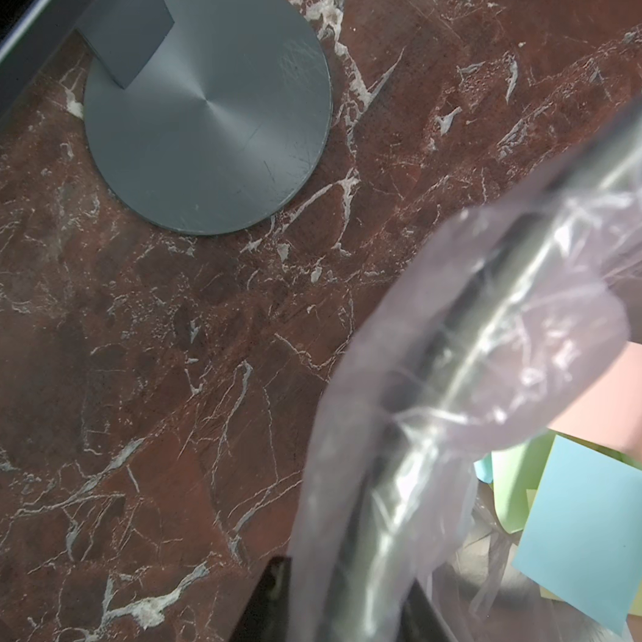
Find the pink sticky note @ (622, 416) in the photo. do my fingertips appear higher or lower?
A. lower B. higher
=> A
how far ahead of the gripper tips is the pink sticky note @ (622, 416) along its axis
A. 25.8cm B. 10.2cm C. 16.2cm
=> B
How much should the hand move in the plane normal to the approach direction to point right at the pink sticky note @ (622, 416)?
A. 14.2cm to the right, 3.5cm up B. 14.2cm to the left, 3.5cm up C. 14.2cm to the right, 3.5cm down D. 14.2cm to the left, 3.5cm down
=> C
